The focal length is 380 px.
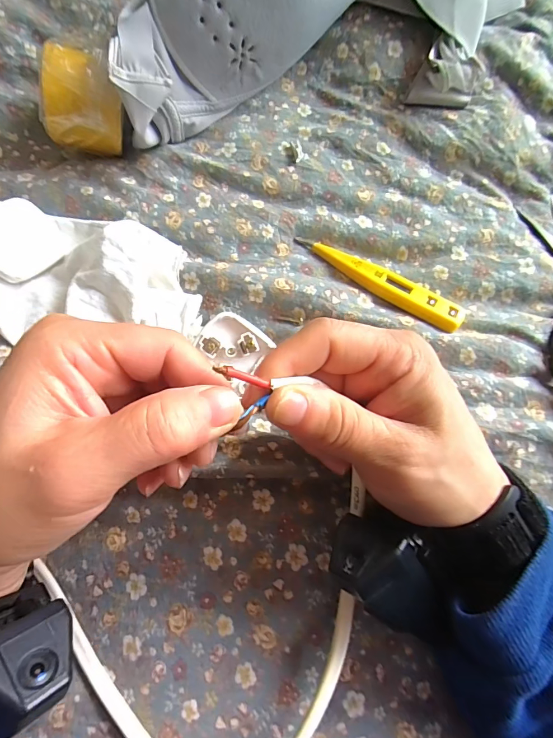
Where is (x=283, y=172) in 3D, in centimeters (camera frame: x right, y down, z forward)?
(0.5, -14.5, 27.8)

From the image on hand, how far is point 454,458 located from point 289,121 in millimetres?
279

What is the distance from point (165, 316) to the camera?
9.78 inches

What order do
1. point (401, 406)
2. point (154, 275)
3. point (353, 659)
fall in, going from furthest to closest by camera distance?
point (154, 275) > point (353, 659) > point (401, 406)

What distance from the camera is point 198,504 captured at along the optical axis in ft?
0.70

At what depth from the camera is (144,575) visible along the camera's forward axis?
8.18 inches

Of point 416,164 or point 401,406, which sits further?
point 416,164

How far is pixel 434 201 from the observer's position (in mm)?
283

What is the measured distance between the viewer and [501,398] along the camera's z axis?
23.6 centimetres

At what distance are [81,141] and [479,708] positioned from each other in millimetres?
414

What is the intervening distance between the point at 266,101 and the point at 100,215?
16.0 centimetres

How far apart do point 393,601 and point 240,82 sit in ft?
1.14

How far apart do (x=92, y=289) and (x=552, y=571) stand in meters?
0.29

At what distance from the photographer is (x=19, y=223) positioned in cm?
25.3

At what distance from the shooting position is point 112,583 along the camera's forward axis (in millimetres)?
209

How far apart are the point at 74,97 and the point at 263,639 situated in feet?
1.15

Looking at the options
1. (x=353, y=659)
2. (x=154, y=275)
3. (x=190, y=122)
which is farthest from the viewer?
(x=190, y=122)

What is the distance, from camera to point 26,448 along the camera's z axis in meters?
0.11

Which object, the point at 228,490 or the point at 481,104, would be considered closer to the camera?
the point at 228,490

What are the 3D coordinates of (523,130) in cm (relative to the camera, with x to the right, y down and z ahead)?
(18.7, -18.1, 28.5)

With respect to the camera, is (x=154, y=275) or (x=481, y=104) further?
(x=481, y=104)

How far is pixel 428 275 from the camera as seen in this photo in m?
0.27

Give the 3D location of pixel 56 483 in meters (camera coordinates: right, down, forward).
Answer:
(-0.064, 0.033, 0.108)
